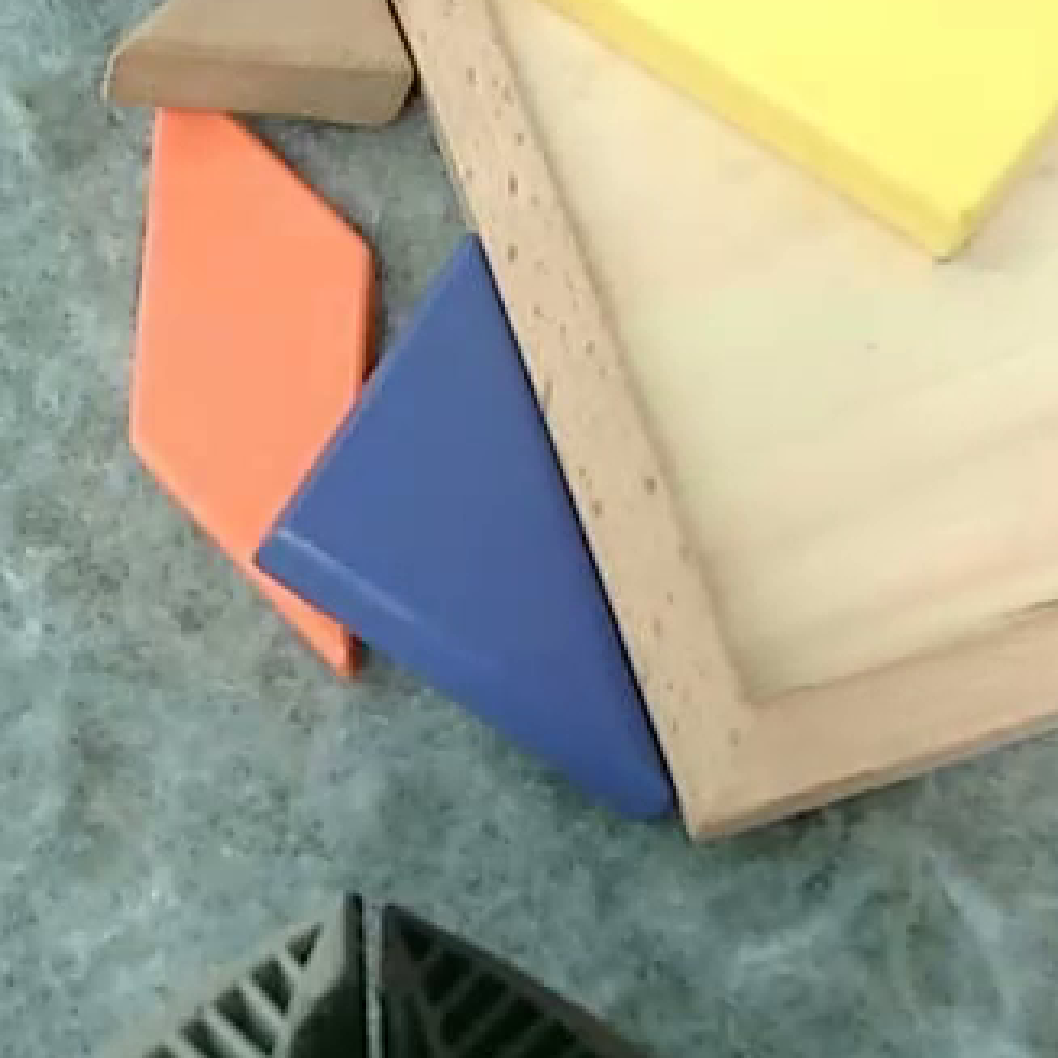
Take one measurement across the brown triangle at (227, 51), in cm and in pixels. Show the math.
True size ≈ 2.9 cm
Edges: (118, 51), (406, 51)
Apparent size = 406 - 118 = 288 px
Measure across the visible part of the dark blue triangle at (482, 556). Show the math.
True size ≈ 2.4 cm
Edges: (327, 612), (577, 523)
Apparent size = sqrt((577 - 327)^2 + (612 - 523)^2) = 265 px
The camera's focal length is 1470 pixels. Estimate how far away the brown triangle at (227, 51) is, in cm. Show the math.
Distance = focal length * true size / apparent size = 1470 * 2.9 / 288 = 14.8 cm
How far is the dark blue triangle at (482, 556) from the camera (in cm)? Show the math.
Distance = focal length * true size / apparent size = 1470 * 2.4 / 265 = 13.3 cm
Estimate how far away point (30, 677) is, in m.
0.143
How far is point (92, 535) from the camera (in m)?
0.146
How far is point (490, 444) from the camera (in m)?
0.137
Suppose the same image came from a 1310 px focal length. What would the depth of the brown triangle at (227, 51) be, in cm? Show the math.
Distance = focal length * true size / apparent size = 1310 * 2.9 / 288 = 13.2 cm
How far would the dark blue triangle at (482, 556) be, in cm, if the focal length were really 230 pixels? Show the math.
Distance = focal length * true size / apparent size = 230 * 2.4 / 265 = 2.1 cm
